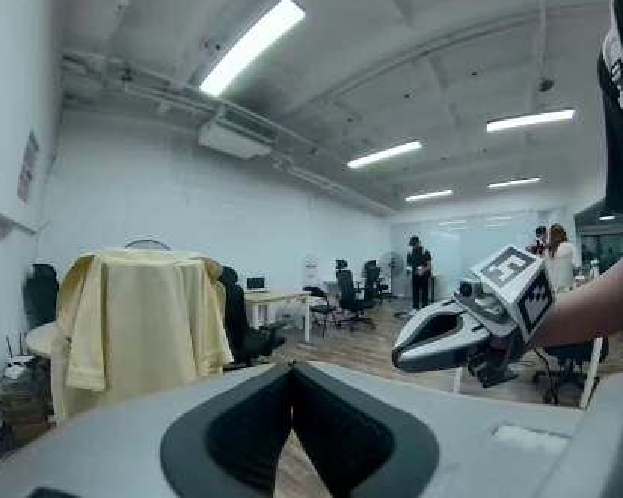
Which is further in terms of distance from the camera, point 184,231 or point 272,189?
point 272,189

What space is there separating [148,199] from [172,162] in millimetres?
646

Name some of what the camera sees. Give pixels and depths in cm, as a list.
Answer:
- yellow garment [141,326]: 42.3 cm

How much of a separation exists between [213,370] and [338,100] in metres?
3.89

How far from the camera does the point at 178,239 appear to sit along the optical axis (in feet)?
9.09

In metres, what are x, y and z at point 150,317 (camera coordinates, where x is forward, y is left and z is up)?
(0.440, 0.366, -0.159)

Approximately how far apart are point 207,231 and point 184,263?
111.33 inches

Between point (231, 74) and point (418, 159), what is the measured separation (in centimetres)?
492.8

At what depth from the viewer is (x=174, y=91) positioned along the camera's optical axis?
2146 mm

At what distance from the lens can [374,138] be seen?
4.31m

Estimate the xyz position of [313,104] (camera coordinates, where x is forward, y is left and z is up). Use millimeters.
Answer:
(2931, -43, 2053)

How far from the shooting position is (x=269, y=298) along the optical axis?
9.117 feet

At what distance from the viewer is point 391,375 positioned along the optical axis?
7.118 feet

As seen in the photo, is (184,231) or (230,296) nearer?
(230,296)

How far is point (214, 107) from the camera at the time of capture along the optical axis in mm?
2578

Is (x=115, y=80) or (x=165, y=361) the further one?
(x=115, y=80)

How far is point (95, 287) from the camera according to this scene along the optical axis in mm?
370

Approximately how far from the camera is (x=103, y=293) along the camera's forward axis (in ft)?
1.25
